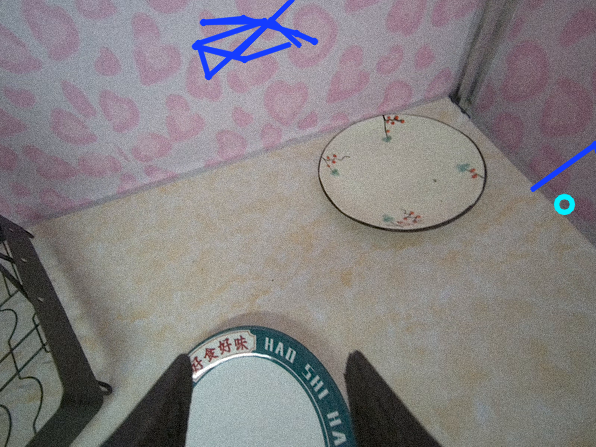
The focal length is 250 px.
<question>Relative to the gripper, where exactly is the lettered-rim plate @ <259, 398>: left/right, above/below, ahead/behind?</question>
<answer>left 0.004 m / down 0.173 m / forward 0.090 m</answer>
